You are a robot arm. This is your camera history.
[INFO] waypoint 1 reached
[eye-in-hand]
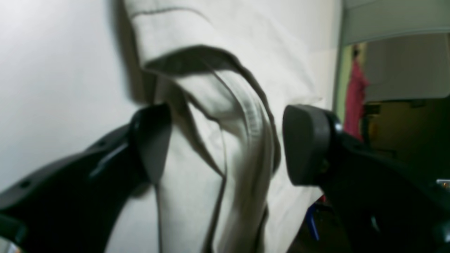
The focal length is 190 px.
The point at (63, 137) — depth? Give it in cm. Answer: 7.7cm
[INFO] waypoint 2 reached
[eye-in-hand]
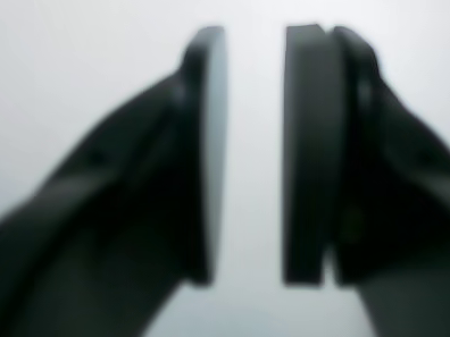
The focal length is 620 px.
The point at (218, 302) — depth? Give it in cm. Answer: 20.5cm
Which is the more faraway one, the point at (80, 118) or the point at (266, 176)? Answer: the point at (80, 118)
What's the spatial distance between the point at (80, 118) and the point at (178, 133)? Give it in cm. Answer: 15.1cm
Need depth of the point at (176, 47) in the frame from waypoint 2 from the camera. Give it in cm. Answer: 22.1cm
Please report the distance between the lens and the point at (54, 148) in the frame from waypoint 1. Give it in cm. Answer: 7.5cm
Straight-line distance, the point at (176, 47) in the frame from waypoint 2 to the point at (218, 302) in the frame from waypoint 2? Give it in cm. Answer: 8.9cm
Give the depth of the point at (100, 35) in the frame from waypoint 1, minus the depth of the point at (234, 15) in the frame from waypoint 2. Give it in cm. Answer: -12.8cm
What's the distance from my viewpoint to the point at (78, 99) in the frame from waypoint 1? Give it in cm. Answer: 8.0cm
